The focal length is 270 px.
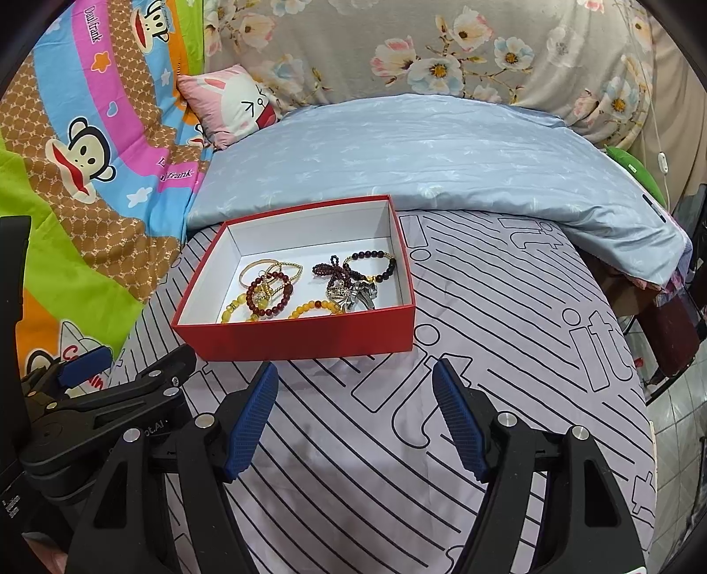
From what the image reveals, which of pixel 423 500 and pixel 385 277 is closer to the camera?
pixel 423 500

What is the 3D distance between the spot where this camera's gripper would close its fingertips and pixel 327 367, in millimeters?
125

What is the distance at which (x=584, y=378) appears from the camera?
18.9 cm

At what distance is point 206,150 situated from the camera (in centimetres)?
68.3

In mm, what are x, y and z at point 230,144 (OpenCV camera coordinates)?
(-426, -522, 759)

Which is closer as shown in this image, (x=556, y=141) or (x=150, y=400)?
(x=150, y=400)

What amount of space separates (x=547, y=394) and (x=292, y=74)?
123.3cm

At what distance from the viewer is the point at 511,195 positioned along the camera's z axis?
1.184 feet

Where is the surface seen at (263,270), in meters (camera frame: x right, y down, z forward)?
(-0.124, -0.037, 0.355)

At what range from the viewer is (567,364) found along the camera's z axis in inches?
8.04

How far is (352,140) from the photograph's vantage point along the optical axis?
584 millimetres

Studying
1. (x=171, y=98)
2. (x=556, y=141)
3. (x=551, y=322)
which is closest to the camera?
(x=551, y=322)

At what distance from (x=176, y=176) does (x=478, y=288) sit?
26.49 inches

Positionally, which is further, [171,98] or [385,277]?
[171,98]

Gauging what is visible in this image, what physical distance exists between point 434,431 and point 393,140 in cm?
60.0

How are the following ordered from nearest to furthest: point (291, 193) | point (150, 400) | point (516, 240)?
point (150, 400), point (516, 240), point (291, 193)

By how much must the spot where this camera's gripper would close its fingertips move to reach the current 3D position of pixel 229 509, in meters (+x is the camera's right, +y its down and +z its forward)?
(-0.031, 0.014, -0.084)

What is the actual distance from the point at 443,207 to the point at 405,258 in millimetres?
198

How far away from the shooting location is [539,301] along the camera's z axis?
0.850 ft

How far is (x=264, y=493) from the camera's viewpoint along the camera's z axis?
17.4cm

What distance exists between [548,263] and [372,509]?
0.34 metres

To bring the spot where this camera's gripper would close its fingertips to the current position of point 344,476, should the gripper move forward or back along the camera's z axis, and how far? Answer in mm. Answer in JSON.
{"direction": "forward", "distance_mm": 52}

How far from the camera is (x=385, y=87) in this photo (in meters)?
0.85

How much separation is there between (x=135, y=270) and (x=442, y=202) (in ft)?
1.82

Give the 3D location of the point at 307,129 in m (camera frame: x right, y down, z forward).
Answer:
(-0.145, -0.514, 0.719)

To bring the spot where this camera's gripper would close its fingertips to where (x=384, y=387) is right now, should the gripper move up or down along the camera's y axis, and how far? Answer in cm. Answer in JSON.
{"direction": "down", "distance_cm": 4.2}

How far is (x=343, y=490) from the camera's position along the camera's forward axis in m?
0.17
